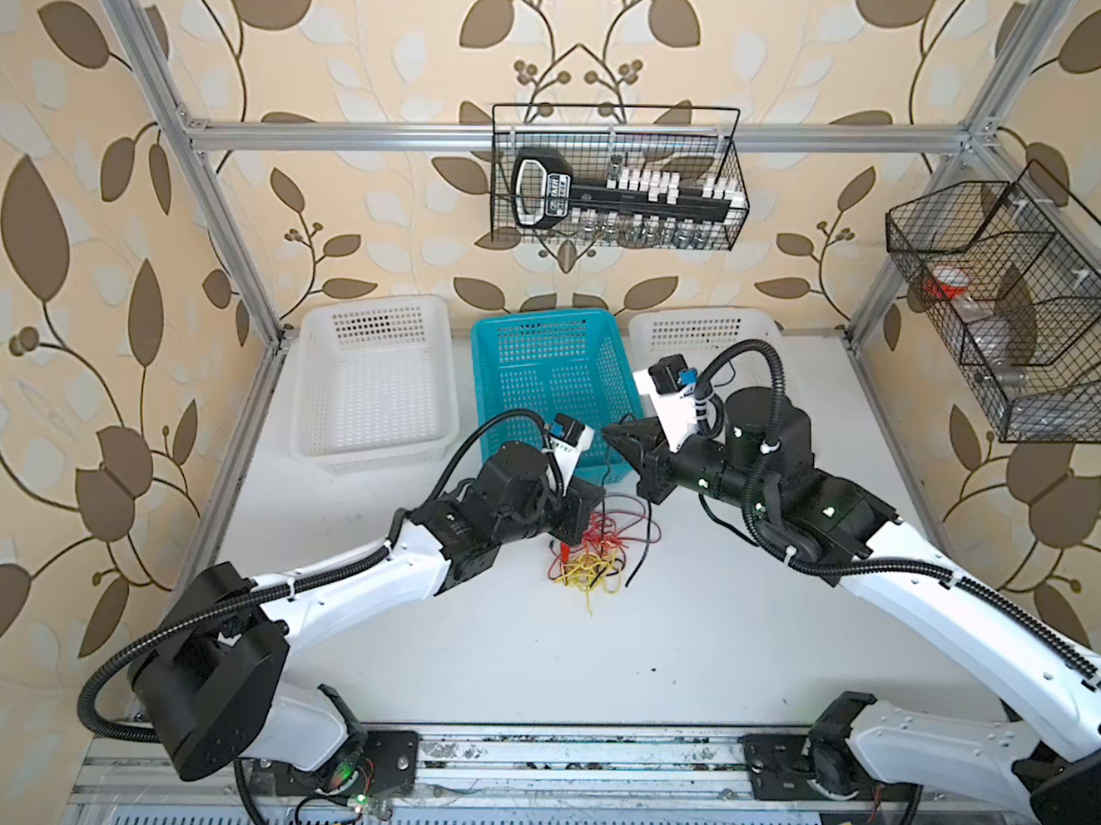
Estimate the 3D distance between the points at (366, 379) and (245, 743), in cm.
75.1
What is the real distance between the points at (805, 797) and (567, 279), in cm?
85.8
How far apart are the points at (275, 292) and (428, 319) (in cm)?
31.3
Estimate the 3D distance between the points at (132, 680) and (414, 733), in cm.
41.7
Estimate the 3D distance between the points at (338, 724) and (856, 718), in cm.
54.4
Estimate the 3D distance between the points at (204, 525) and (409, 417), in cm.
37.9
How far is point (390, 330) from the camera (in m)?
1.164
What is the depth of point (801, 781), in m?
0.737
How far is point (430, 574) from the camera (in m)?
0.565
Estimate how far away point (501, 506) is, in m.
0.628
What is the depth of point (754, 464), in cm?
53.0
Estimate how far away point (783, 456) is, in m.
0.516
